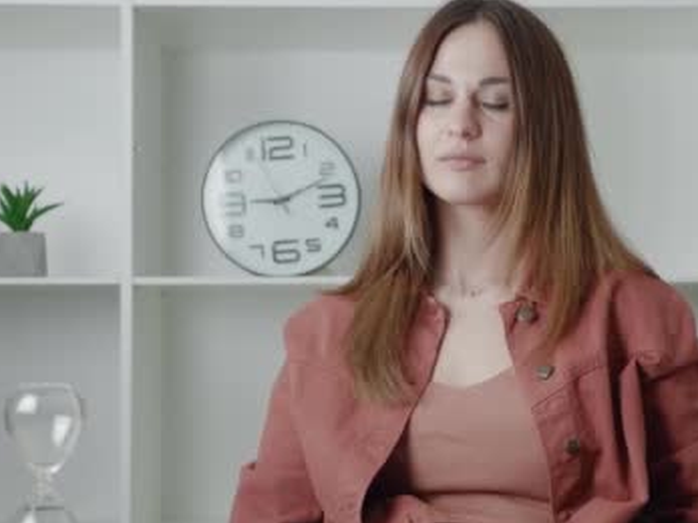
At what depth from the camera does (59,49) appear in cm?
294

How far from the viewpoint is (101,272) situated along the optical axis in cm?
293

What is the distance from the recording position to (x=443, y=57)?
1.94 metres

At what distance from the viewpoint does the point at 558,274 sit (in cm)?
186

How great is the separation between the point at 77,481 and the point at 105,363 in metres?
0.23

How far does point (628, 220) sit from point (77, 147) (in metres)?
1.06

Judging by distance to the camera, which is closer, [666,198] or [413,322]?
[413,322]

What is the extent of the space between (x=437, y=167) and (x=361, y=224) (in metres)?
0.97

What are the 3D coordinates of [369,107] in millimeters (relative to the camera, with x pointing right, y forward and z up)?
(39, 2921, 295)

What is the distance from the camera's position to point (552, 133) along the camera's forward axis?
191 cm

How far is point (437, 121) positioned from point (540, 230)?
0.19 meters

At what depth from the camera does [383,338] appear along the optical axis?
72.0 inches

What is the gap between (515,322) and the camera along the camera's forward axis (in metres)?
1.83

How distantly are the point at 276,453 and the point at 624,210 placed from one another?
1.28 meters

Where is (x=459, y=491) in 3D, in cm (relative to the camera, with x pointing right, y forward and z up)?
(13, 177, -27)

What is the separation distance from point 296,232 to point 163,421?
1.61 ft

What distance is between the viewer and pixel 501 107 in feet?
6.28

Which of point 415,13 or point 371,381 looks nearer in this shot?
point 371,381

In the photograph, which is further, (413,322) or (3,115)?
(3,115)

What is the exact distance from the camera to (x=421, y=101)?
1.94 metres

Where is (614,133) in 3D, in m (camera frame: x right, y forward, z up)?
(0.51, 2.91, 0.25)
